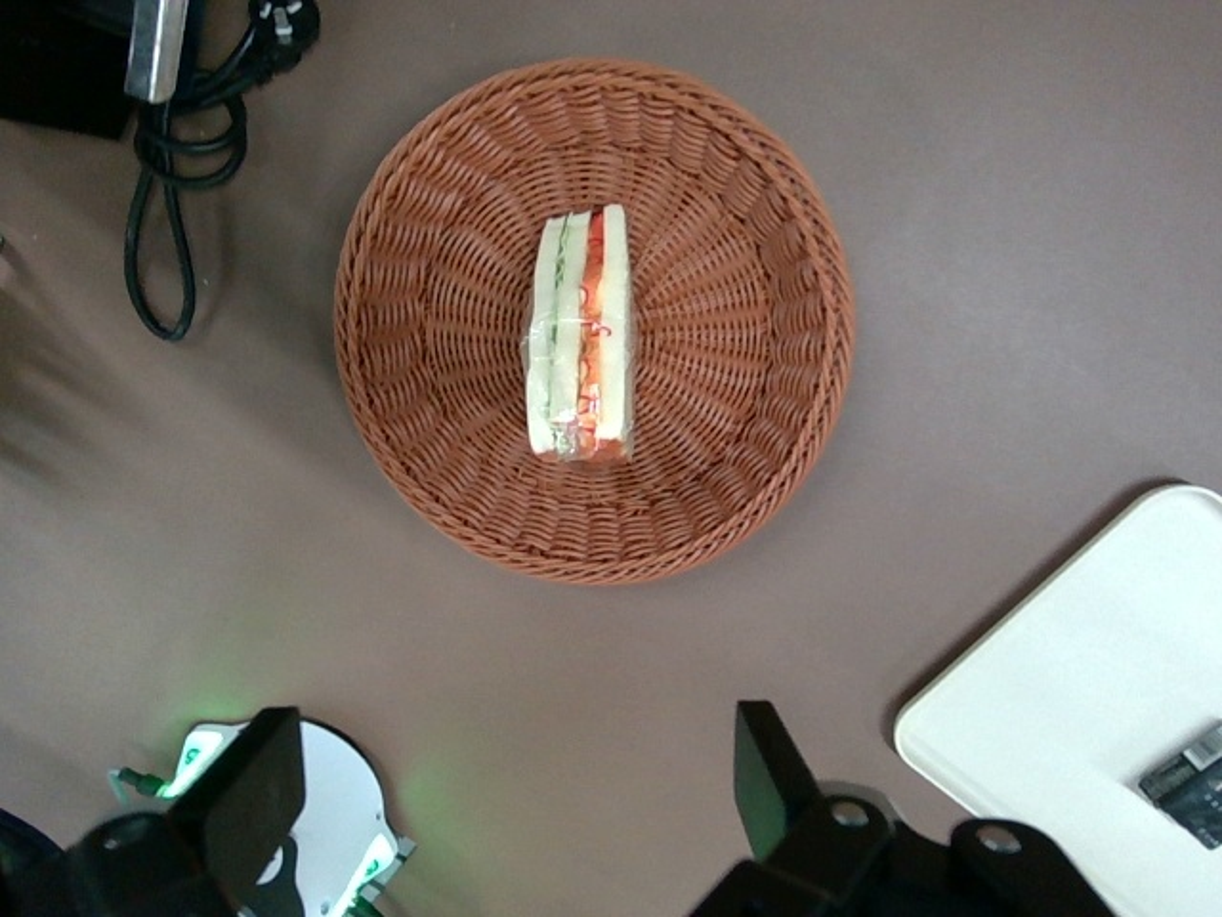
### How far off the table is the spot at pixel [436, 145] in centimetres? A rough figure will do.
5 centimeters

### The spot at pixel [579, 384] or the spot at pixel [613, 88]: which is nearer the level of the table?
the spot at pixel [613, 88]

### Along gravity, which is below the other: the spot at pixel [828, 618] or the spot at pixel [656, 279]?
the spot at pixel [828, 618]

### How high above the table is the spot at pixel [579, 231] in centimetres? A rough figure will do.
4 centimeters

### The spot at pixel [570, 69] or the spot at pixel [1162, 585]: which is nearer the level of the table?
the spot at pixel [1162, 585]

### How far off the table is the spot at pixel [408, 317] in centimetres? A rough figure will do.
2 centimeters

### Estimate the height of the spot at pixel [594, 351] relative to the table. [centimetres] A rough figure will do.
10 centimeters

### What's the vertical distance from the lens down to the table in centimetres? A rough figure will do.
47 centimeters

